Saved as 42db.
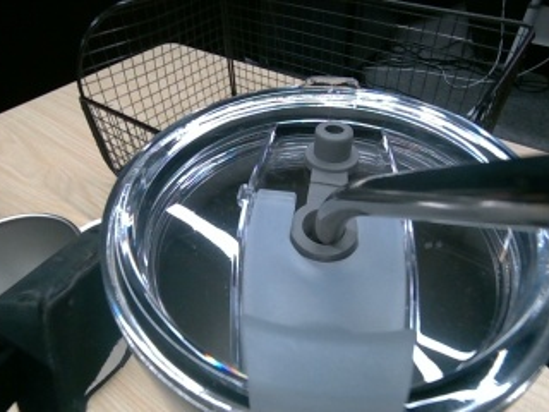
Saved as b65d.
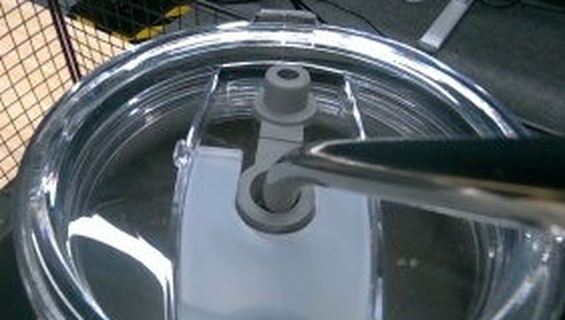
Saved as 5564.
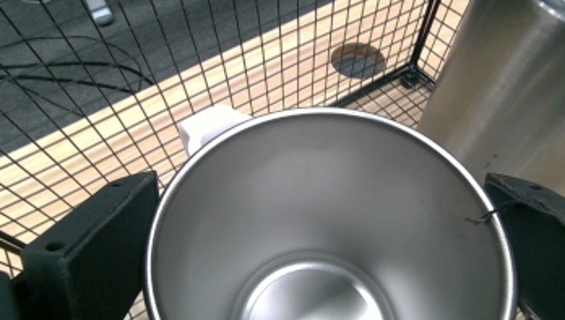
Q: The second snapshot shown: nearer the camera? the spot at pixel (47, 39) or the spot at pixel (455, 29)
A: The spot at pixel (47, 39)
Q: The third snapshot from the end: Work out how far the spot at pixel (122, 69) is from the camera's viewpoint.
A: 24.3 in
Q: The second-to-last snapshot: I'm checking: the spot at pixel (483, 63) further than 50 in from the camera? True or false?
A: True
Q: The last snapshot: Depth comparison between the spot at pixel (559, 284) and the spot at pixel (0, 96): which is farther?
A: The spot at pixel (0, 96)
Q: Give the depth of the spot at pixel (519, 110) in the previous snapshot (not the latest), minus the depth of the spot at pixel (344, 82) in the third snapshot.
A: 46.0 in
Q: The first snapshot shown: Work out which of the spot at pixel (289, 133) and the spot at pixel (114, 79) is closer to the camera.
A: The spot at pixel (289, 133)
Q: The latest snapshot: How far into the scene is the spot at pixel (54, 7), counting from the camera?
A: 59.2 in
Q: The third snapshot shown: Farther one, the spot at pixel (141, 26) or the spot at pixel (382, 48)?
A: The spot at pixel (141, 26)
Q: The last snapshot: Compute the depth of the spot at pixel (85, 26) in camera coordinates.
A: 56.0 in
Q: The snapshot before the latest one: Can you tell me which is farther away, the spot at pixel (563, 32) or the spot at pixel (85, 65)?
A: The spot at pixel (563, 32)
